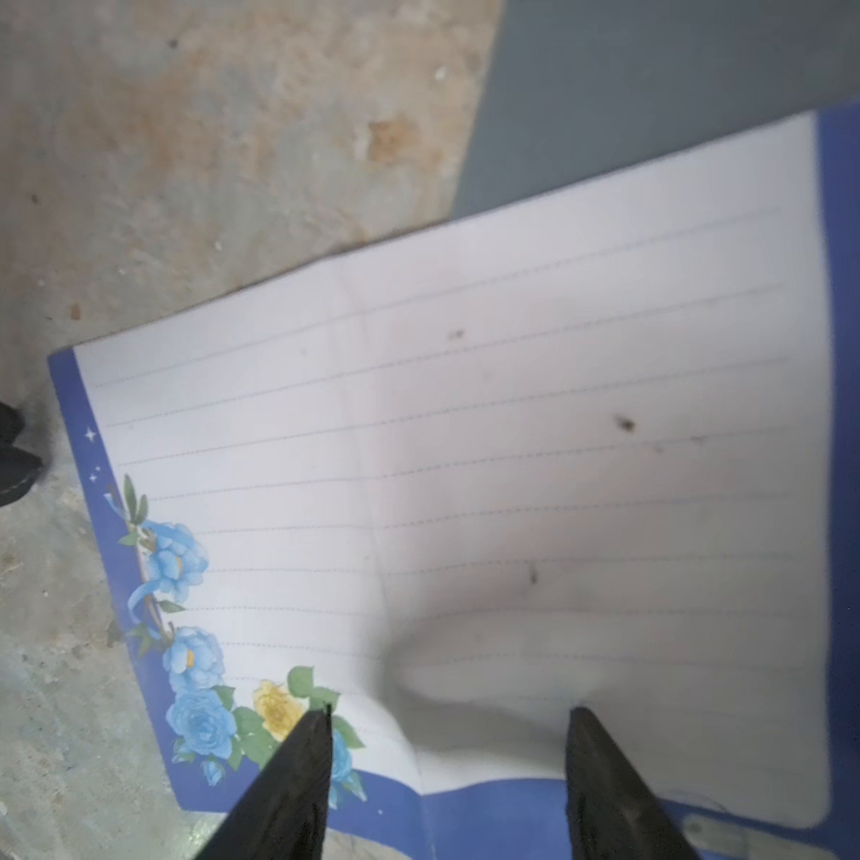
In a left-right flipped copy of this picture, which side would the grey-blue envelope be on relative to the letter, left or right? -> Left.
After img = np.fliplr(img), which side of the letter is the grey-blue envelope on, right or left? -> Left.
Rotating the picture 90 degrees counterclockwise, which would sit farther left, the grey-blue envelope or the letter? -> The grey-blue envelope.
If a loop walks image rows from top to bottom, which of the grey-blue envelope or the letter does it hit first? -> The grey-blue envelope.
